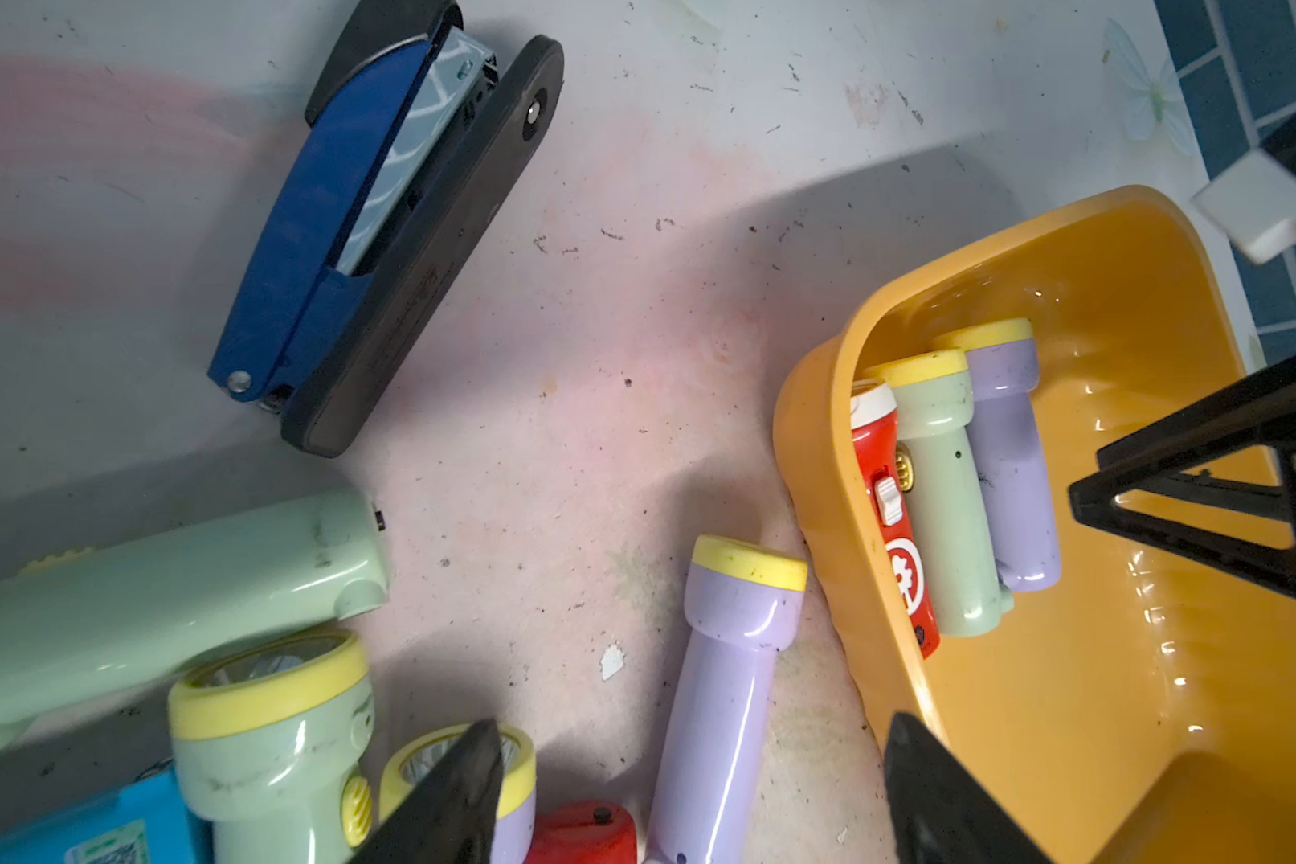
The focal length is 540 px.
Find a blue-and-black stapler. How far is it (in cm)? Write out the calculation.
Location: (423, 139)
Edges: (278, 412), (467, 34)
Size in pixels = √((467 − 278)² + (412 − 34)²) = 423 px
Actual size ≈ 13.6 cm
Depth = focal length × actual size ÷ size in pixels = 540 × 13.6 ÷ 423 = 17.4 cm
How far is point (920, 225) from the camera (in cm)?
29.7
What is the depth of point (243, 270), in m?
0.182
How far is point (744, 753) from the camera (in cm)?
19.5
